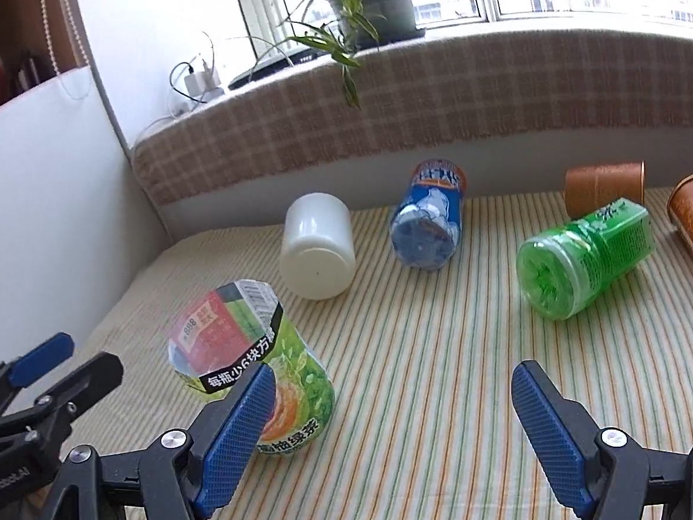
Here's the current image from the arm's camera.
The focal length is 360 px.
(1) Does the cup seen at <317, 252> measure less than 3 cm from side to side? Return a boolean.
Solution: false
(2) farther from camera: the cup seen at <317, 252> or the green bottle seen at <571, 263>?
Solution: the cup
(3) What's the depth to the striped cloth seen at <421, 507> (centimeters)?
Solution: about 17.3 cm
